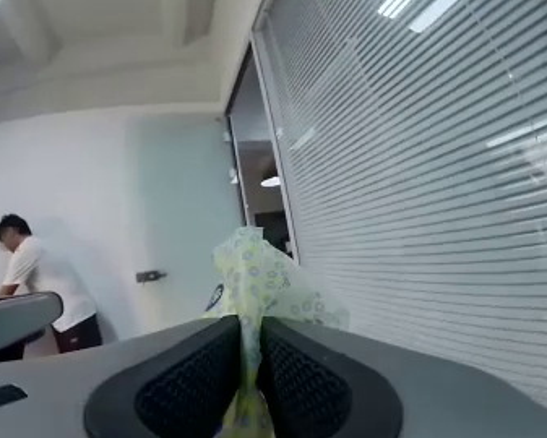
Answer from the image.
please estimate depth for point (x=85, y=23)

Roughly 5.0 ft from the viewpoint.

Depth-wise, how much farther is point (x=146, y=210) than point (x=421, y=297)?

by 3.9 ft

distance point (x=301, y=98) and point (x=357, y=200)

Approximately 1.6 ft.

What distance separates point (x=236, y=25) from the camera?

Depth: 4.6 ft.

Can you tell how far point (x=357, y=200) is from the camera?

It's about 2.4 ft away.

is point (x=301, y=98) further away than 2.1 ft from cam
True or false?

true

